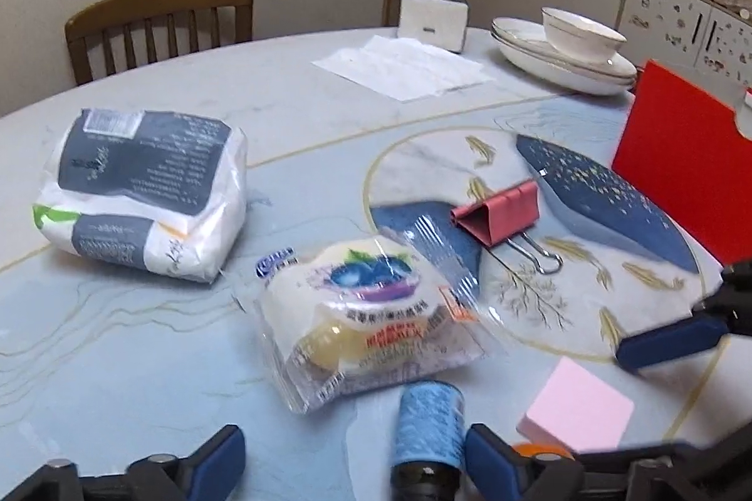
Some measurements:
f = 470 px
Question: To stop the white-and-grey packet near (144,193) from being pushed sideways into the wrapped blueberry bun, which side of the white-and-grey packet near (144,193) should a stopper go on, right or left, as the camera sees it?
[1] right [2] left
Answer: 1

Question: Suppose each object is pasted where the other one was. Is the white-and-grey packet near (144,193) now to the right or left of the wrapped blueberry bun?
[1] left [2] right
Answer: 2

